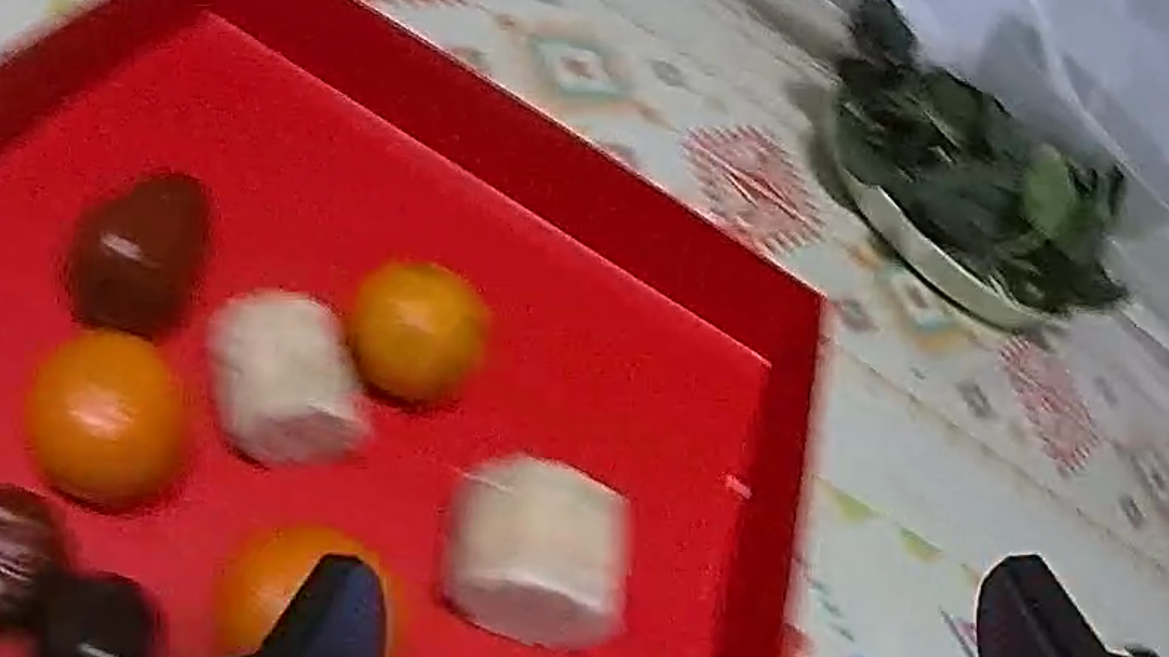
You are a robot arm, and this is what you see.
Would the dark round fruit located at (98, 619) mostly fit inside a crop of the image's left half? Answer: Yes.
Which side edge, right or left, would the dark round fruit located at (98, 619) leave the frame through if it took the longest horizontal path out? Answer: Right.
